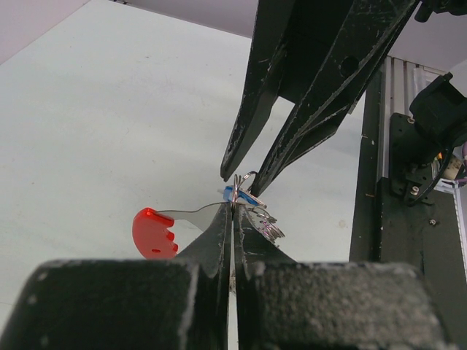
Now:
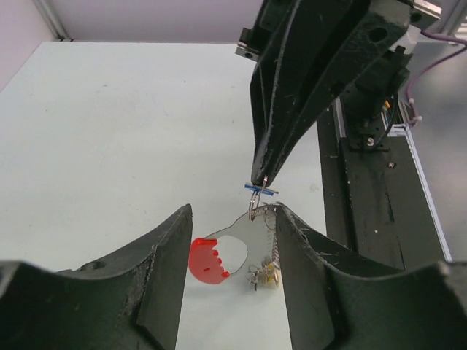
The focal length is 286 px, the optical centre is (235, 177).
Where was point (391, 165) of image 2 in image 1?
[432, 222]
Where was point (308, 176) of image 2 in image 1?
[339, 209]
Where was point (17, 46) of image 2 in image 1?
out of view
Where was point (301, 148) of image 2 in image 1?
[338, 177]
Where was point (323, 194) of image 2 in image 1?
[351, 233]
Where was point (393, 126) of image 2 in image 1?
[441, 180]
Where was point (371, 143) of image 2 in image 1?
[415, 192]
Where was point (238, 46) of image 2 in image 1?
moved
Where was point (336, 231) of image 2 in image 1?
hidden
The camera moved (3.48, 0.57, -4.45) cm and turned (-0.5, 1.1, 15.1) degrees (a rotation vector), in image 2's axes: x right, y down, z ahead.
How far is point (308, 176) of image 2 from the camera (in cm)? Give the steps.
Same point in image 1: (339, 209)
Lens distortion: small
Corrected for the turn = (339, 209) rotated by (0.5, -1.1, -15.1) degrees = (337, 179)
Disparity in x = 337 − 308 = 29 px
Pixels from centre = 337 − 235 = 102 px
Depth = (focal length × move right − pixels from centre × move ahead) / disparity = (286 × 3.48 − 102 × (-4.45)) / 29 = (995.28 − (-453.9)) / 29 = 1449.18 / 29 = 50.0 cm
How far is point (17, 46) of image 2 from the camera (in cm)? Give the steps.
Same point in image 1: out of view, so can't triangulate
Estimated depth ≈ 67.6 cm
